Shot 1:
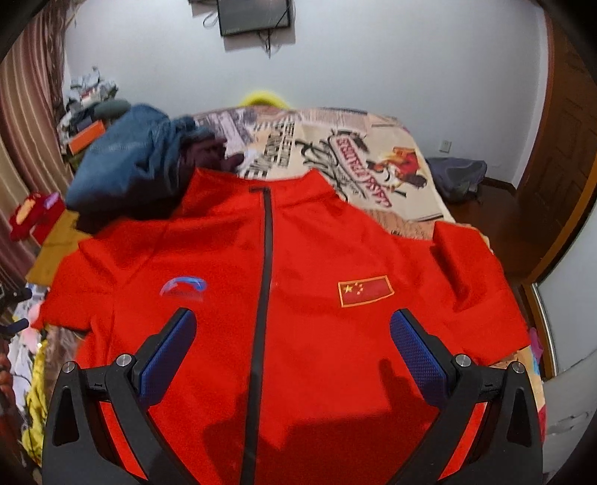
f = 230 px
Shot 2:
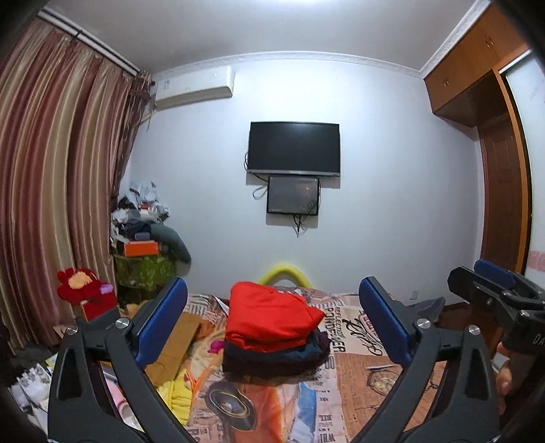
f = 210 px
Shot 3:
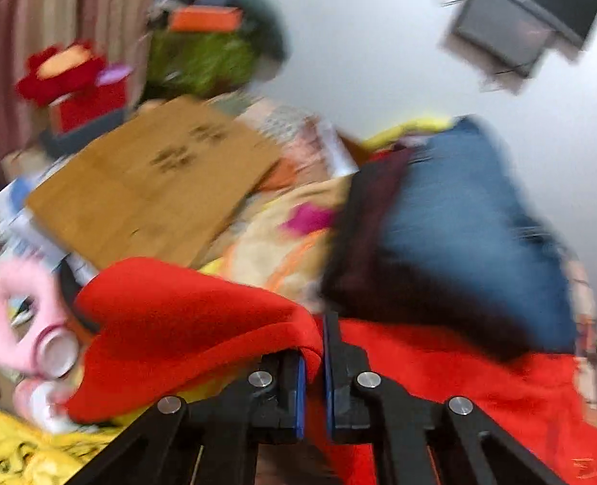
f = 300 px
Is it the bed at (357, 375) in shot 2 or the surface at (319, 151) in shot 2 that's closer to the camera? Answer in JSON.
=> {"estimate": "bed at (357, 375) in shot 2"}
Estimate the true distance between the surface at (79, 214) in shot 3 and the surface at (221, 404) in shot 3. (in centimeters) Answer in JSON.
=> {"estimate_cm": 45.0}
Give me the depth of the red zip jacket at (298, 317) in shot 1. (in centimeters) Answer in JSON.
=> {"estimate_cm": 22.4}
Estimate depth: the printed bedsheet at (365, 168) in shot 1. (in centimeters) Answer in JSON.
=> {"estimate_cm": 50.6}
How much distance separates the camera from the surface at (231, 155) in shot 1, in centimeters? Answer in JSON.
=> {"estimate_cm": 40.2}
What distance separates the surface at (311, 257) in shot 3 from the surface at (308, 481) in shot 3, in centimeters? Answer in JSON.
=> {"estimate_cm": 26.6}
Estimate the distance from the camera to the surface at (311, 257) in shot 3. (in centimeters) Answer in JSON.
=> {"estimate_cm": 38.2}
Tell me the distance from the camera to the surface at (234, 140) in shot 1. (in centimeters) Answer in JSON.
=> {"estimate_cm": 57.9}
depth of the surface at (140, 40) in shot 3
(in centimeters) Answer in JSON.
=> {"estimate_cm": 99.6}
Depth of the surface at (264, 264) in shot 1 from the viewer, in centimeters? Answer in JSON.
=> {"estimate_cm": 28.6}
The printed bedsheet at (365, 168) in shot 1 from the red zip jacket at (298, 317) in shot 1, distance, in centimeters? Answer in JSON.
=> {"estimate_cm": 41.8}
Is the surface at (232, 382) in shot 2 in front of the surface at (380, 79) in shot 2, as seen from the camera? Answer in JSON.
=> {"estimate": true}
